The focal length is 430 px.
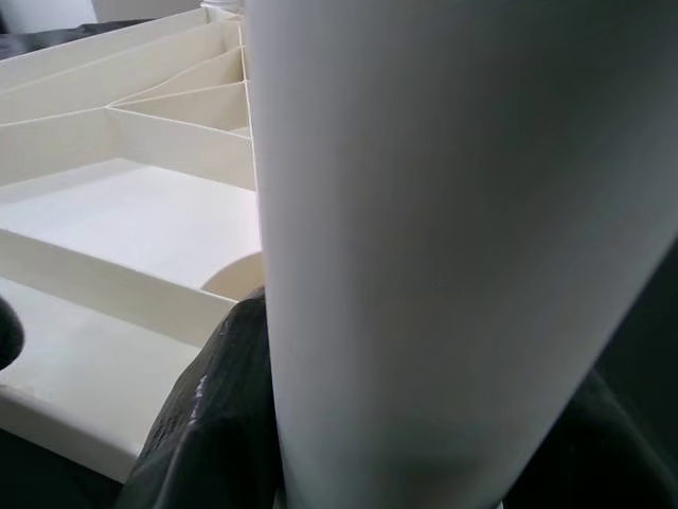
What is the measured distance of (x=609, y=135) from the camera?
42mm

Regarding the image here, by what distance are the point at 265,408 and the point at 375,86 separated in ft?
0.141

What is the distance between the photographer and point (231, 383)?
0.189 ft

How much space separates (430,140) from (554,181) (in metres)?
0.014

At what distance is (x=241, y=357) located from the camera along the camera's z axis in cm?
6.1

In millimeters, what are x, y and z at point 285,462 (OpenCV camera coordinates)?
(-7, 31, 61)

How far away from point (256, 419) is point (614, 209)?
50mm

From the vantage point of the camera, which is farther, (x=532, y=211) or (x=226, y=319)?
(x=226, y=319)

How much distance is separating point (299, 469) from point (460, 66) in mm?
55

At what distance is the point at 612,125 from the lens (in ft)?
0.138

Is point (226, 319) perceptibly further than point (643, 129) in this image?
Yes

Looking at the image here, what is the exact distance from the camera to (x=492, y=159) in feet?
0.143

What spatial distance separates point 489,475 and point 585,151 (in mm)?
43

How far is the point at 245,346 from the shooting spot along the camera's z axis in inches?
2.47

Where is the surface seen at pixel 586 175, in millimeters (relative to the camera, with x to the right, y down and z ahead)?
(26, -8, 44)

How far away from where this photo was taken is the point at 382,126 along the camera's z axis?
4.5 centimetres

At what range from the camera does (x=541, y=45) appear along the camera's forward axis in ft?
0.126

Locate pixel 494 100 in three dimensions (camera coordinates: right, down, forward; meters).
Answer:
(0.015, -0.015, 0.041)

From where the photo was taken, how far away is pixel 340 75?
4.4 centimetres
